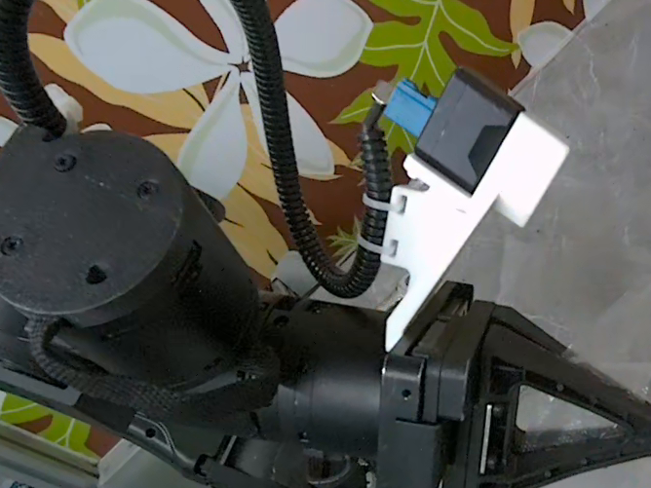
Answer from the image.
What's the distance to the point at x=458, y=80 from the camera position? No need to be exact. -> 22 centimetres
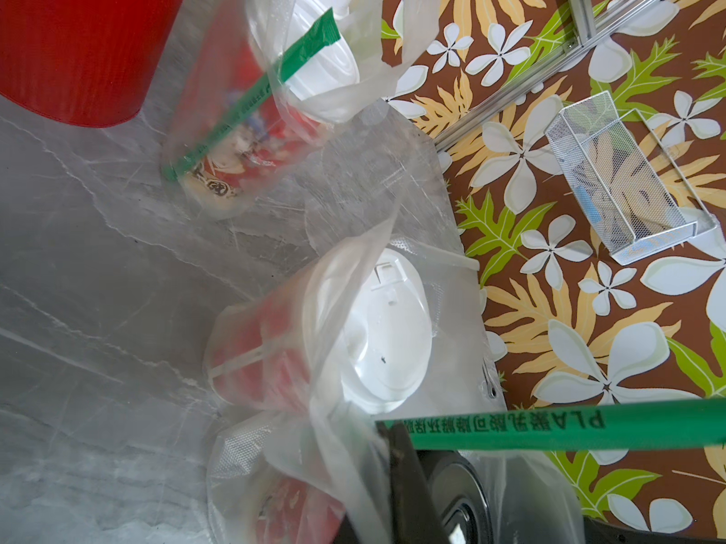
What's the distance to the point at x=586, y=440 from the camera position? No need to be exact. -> 8 centimetres
